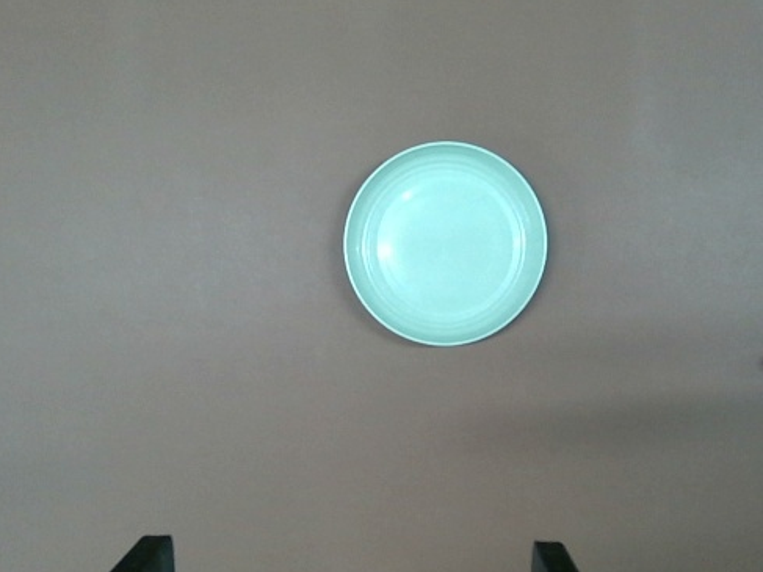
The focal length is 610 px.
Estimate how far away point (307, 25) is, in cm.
61.1
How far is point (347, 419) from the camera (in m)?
0.64
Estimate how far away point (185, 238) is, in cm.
63.1
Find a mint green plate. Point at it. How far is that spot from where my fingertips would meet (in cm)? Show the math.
Where the fingertips would meet: pixel (353, 571), depth ≈ 16.4 cm
Mint green plate: pixel (444, 226), depth ≈ 61.8 cm
Ahead = object depth − fingertip depth = 61.8 − 16.4 = 45.4 cm
Right of the fingertips ≈ 6.3 cm
Down from the fingertips ≈ -18.0 cm
Distance = √(ahead² + right² + down²) = √(45.4² + 6.3² + (-18.0)²) = 49.2 cm
